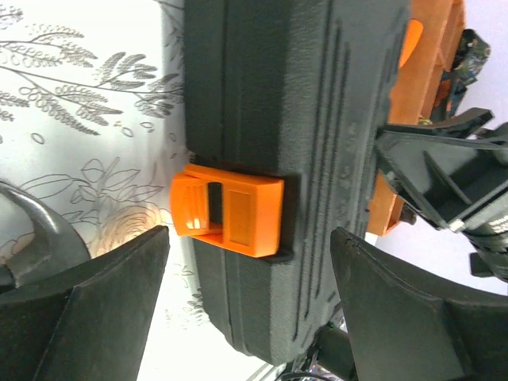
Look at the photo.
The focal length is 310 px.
the orange latch @ x=249, y=230 distance to camera	136 millimeters.
gripper opening for the orange latch @ x=249, y=230	51 millimeters.
